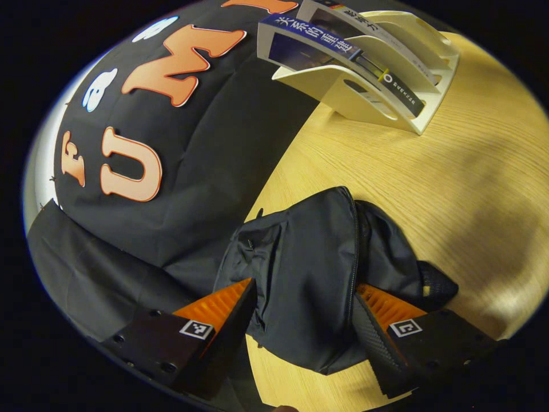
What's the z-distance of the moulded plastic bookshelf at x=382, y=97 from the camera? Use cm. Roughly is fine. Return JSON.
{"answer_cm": 14}
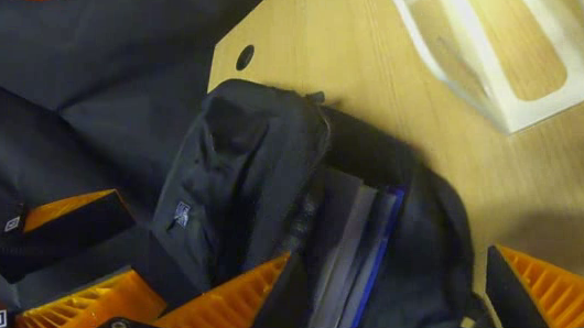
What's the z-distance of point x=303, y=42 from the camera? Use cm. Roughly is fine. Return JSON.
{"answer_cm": 44}
